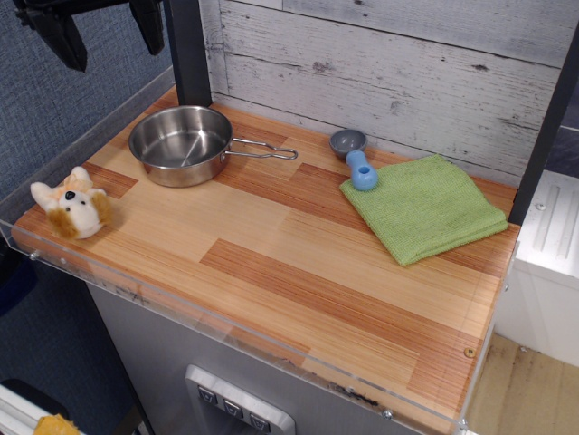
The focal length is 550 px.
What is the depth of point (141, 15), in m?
0.357
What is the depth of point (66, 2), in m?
0.352
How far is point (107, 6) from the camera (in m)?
0.359
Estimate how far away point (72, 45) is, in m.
0.374
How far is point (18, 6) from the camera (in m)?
0.351
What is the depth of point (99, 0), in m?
0.354
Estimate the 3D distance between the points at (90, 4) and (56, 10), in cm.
2.2
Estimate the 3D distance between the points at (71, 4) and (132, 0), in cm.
4.1
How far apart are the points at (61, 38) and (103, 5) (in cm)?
3.5
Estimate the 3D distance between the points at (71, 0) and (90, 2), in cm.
1.2
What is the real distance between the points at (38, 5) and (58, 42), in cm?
2.5
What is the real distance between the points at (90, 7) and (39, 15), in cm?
3.2
